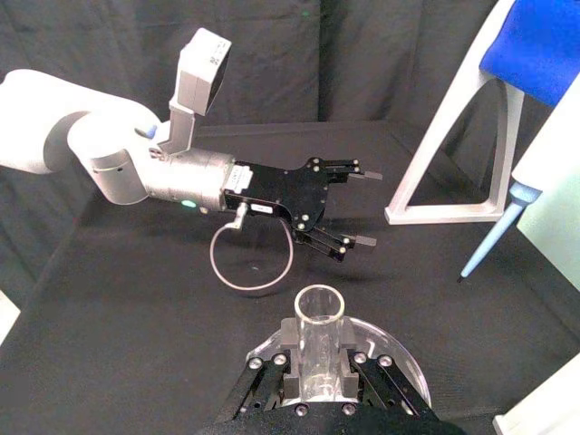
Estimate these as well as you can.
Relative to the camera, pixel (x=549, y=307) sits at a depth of 37.9 cm.
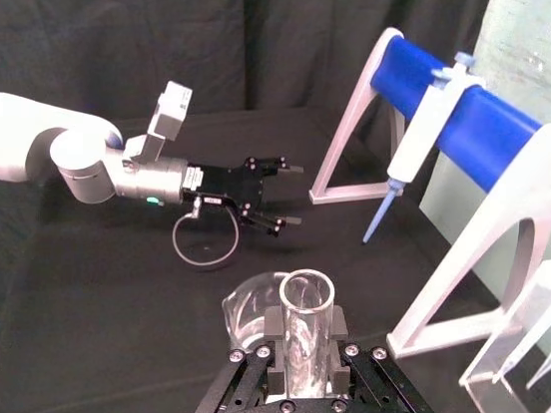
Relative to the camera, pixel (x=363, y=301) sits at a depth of 50.4 cm.
